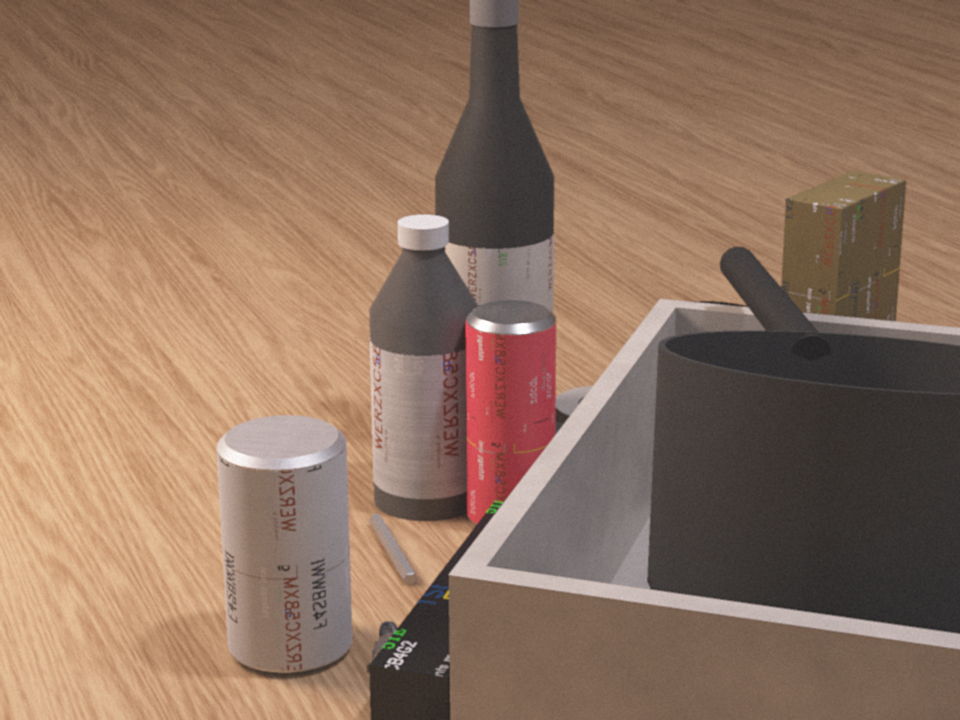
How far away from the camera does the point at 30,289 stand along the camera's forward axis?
1601mm

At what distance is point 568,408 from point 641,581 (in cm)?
22.9

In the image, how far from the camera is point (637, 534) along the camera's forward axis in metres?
1.136

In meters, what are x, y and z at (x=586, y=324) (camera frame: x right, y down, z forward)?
(0.084, -0.028, 1.510)

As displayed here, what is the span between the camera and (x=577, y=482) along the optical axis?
38.68 inches

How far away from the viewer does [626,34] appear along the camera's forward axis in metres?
2.669

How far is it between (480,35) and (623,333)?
38.4 centimetres

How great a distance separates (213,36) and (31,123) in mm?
546

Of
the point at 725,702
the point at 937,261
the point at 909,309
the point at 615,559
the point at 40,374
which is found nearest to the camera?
the point at 725,702

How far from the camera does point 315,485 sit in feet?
3.136

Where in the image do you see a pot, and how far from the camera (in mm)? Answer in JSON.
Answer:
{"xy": [807, 466], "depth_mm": 817}

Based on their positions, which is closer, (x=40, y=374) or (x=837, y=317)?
(x=837, y=317)

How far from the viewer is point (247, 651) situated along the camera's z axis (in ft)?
3.243

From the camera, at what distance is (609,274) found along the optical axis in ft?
5.354

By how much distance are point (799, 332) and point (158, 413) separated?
0.522 meters

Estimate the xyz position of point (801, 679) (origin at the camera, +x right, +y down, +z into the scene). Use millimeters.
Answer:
(134, 133, 795)

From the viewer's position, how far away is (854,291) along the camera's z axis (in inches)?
47.09

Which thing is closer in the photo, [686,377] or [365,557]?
[686,377]
